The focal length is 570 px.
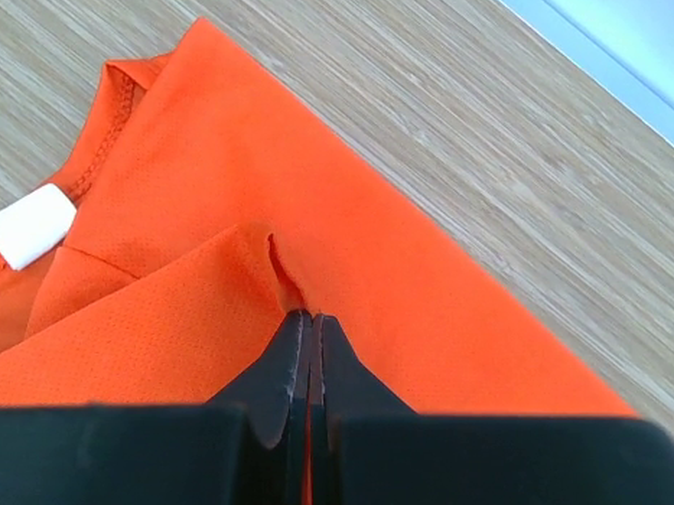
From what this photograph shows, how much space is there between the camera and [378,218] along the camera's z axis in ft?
0.711

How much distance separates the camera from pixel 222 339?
0.570 feet

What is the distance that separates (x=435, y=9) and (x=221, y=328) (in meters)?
0.172

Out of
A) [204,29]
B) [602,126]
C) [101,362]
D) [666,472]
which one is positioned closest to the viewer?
[666,472]

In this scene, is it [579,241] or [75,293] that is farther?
[579,241]

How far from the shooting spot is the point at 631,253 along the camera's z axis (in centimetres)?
24.4

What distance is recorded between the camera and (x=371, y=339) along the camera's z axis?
0.669 ft

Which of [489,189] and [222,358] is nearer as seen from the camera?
[222,358]

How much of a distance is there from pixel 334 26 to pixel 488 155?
84 millimetres

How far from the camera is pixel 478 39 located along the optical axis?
0.254m

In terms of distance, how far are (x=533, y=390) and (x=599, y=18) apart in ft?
0.592

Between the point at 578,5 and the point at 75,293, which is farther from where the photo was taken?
the point at 578,5

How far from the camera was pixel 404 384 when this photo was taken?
20.1cm

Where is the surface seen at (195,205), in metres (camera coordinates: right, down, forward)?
(-0.049, -0.016, 0.195)

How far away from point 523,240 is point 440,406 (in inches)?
3.06

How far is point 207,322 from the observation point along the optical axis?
174 millimetres

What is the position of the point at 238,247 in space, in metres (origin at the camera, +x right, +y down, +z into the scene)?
(-0.032, -0.002, 0.184)

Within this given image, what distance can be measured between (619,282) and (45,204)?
0.728 feet

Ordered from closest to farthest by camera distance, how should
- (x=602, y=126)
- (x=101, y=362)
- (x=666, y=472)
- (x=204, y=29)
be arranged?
(x=666, y=472) → (x=101, y=362) → (x=204, y=29) → (x=602, y=126)

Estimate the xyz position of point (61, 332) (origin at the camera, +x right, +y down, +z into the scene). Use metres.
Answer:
(-0.083, 0.024, 0.166)

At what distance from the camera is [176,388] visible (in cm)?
16.7

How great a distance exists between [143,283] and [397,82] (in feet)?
0.439

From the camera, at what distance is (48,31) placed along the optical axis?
8.08 inches
